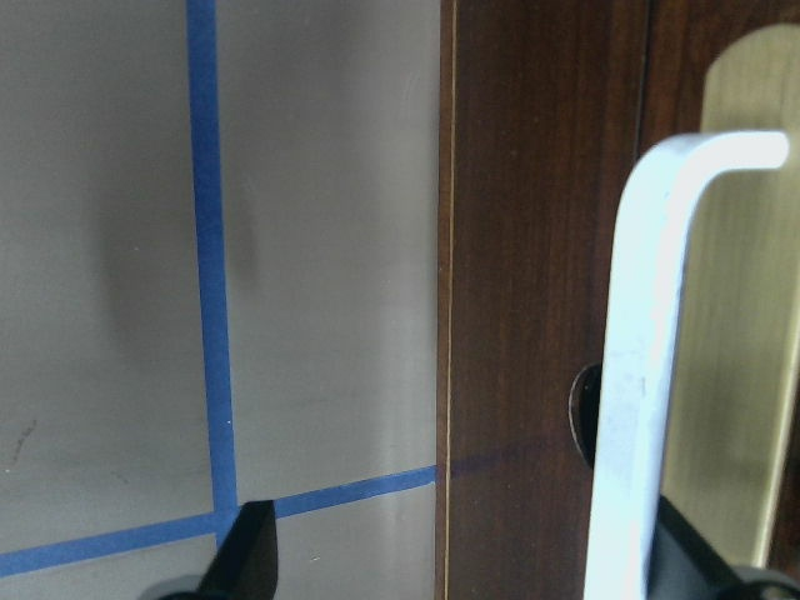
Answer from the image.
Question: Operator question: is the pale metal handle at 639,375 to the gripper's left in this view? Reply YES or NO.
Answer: NO

